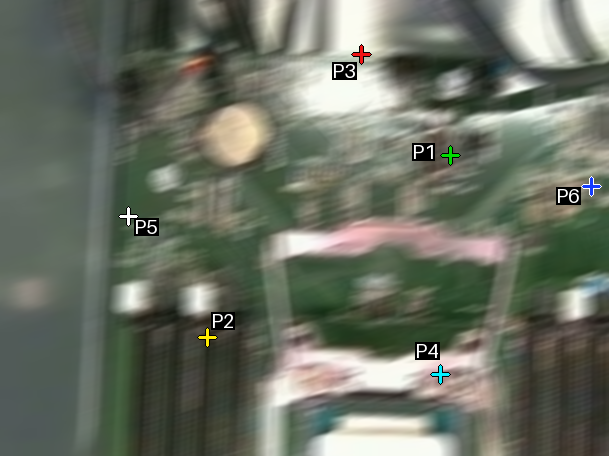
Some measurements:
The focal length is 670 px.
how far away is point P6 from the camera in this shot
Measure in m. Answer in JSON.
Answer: {"value_m": 0.213}
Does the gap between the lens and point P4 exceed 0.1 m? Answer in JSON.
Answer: {"value": true}
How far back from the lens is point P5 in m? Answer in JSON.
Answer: {"value_m": 0.227}
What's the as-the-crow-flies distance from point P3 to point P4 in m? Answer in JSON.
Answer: {"value_m": 0.109}
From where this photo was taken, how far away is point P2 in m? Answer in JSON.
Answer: {"value_m": 0.215}
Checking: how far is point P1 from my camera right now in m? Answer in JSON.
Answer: {"value_m": 0.218}
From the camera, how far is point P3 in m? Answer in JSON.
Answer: {"value_m": 0.226}
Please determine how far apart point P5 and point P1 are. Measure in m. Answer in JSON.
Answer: {"value_m": 0.109}
